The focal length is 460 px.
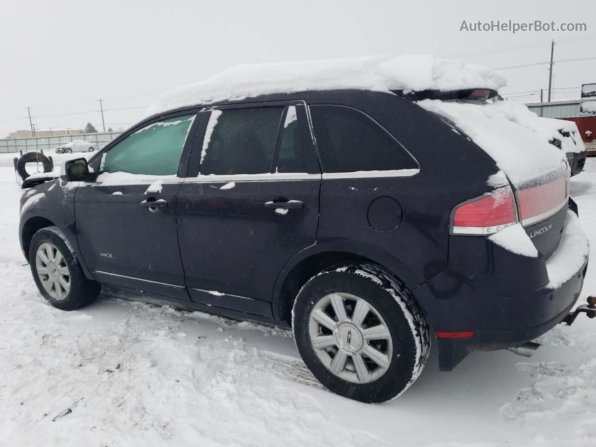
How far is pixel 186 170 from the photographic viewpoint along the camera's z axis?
3307 mm

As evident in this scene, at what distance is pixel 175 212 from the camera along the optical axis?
328 centimetres

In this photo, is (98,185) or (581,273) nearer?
(581,273)

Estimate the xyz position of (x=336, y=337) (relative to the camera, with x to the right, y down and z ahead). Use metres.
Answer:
(0.22, 0.66, 2.67)

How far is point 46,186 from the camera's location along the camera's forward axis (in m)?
4.33

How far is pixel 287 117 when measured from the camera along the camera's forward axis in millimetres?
2884

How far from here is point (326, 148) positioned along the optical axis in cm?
270

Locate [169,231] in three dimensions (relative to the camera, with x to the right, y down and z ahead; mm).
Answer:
(-929, 61, 3347)

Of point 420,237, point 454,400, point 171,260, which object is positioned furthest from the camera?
point 171,260

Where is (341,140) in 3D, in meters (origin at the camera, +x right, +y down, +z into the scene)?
(0.25, -0.48, 2.67)

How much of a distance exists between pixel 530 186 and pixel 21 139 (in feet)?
203

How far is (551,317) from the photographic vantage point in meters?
2.32

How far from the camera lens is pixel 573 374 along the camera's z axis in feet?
9.33

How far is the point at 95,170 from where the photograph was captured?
394 cm

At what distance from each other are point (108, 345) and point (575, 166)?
333 inches

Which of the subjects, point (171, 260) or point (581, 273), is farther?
point (171, 260)

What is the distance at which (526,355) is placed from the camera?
8.34ft

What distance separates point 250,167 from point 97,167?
5.53ft

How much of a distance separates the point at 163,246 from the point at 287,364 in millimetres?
1239

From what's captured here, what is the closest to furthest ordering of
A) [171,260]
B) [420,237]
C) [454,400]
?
[420,237]
[454,400]
[171,260]

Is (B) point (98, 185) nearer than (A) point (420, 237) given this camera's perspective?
No

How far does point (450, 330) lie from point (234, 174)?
164 centimetres

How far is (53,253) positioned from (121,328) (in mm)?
1061
